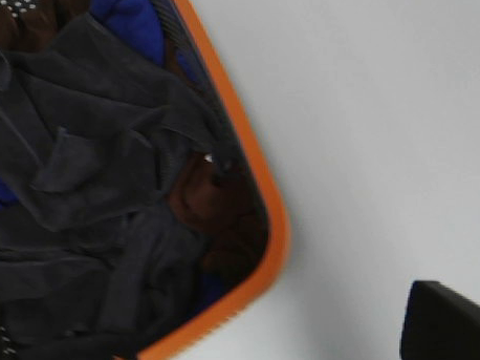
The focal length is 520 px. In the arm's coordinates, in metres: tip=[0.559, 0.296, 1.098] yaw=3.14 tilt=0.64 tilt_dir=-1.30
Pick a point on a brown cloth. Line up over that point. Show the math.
Brown cloth: pixel (213, 202)
Where the gripper would land: (270, 316)
Offset right in the picture ≈ -0.037 m
Offset up in the picture ≈ 0.085 m
Picture right, in the arm's axes = (cos(yaw), sin(yaw)) = (cos(3.14), sin(3.14)) = (-1.000, 0.002)
Picture up, in the arm's axes = (-sin(yaw), cos(yaw)) = (-0.002, -1.000)
Move = offset right × picture right + offset up × picture up = -0.037 × (-1.000, 0.002) + 0.085 × (-0.002, -1.000) = (0.037, -0.085) m
New position = tip + move = (0.559, 0.296) + (0.037, -0.085) = (0.596, 0.211) m
Length of the move = √(0.037² + (-0.085)²) = 0.093 m
Lined up before moving (within 0.02 m)? 0.093 ≥ 0.02, so no
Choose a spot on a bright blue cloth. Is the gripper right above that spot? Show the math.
Bright blue cloth: pixel (126, 14)
Where the gripper would land: (270, 316)
Offset right in the picture ≈ -0.123 m
Offset up in the picture ≈ 0.272 m
Picture right, in the arm's axes = (cos(yaw), sin(yaw)) = (cos(3.14), sin(3.14)) = (-1.000, 0.002)
Picture up, in the arm's axes = (-sin(yaw), cos(yaw)) = (-0.002, -1.000)
Move = offset right × picture right + offset up × picture up = -0.123 × (-1.000, 0.002) + 0.272 × (-0.002, -1.000) = (0.122, -0.272) m
New position = tip + move = (0.559, 0.296) + (0.122, -0.272) = (0.681, 0.024) m
Length of the move = √(0.122² + (-0.272)²) = 0.298 m
Lined up (within 0.02 m)? 0.298 ≥ 0.02, so no
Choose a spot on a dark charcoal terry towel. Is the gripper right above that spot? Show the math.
Dark charcoal terry towel: pixel (77, 154)
Where the gripper would land: (270, 316)
Offset right in the picture ≈ -0.146 m
Offset up in the picture ≈ 0.125 m
Picture right, in the arm's axes = (cos(yaw), sin(yaw)) = (cos(3.14), sin(3.14)) = (-1.000, 0.002)
Picture up, in the arm's axes = (-sin(yaw), cos(yaw)) = (-0.002, -1.000)
Move = offset right × picture right + offset up × picture up = -0.146 × (-1.000, 0.002) + 0.125 × (-0.002, -1.000) = (0.146, -0.125) m
New position = tip + move = (0.559, 0.296) + (0.146, -0.125) = (0.705, 0.171) m
Length of the move = √(0.146² + (-0.125)²) = 0.192 m
Lined up (within 0.02 m)? 0.192 ≥ 0.02, so no
